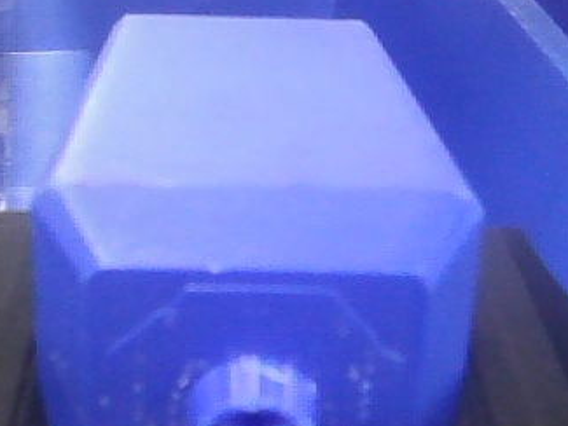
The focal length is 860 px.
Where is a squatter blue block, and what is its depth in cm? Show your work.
Pixel: (259, 217)
Endpoints: (37, 274), (474, 285)
Span in pixels = √((474 - 37)² + (285 - 274)²) = 437 px
Real span ≈ 4.1 cm
Distance = focal length · real span / span in pixels = 860 · 4.1 / 437 = 8.1 cm
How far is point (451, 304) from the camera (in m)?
0.079
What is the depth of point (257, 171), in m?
0.084
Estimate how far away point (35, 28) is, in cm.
63.3
